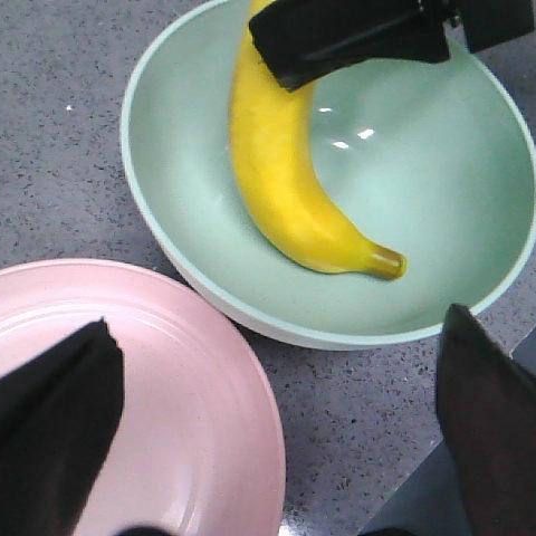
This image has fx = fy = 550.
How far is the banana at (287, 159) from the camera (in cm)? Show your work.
Real span ≈ 12.1 cm
Edge pixels: (237, 62), (345, 271)
Span in pixels = sqrt((345 - 237)^2 + (271 - 62)^2) = 235 px
Depth = focal length * real span / span in pixels = 550 * 12.1 / 235 = 28.3 cm
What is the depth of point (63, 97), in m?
0.350
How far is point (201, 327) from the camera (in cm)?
27.7
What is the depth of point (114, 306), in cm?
28.1
